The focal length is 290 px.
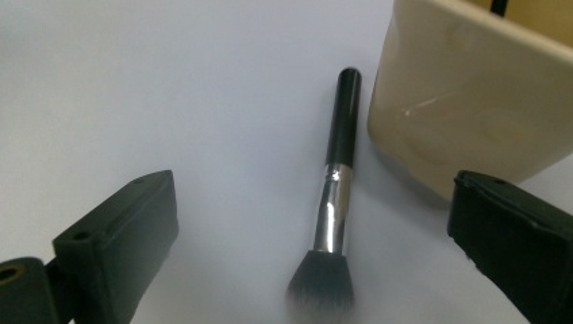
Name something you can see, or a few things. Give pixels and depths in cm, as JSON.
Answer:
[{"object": "brush", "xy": [335, 203], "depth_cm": 16.0}, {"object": "beige cup", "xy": [473, 101], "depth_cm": 10.3}]

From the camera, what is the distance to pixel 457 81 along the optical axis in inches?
4.03

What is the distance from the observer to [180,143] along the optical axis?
8.24 inches

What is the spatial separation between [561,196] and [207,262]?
0.673ft

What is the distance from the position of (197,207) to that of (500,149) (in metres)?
0.161

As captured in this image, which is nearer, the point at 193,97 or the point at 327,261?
the point at 327,261

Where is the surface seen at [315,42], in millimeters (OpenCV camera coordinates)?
(24, -96, 237)

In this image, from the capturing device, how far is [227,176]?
19.4cm

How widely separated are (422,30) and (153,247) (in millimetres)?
108

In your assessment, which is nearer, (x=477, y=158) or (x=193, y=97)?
(x=477, y=158)

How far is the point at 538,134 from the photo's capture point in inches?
3.77

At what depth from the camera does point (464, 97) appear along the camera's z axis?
0.105 metres

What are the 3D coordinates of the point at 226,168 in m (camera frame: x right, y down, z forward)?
(-0.040, 0.004, 0.196)

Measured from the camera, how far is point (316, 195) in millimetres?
181

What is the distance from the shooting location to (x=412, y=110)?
0.130 meters

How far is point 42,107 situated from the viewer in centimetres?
24.1

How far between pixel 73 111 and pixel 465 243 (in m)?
0.277

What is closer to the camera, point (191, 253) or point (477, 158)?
point (477, 158)
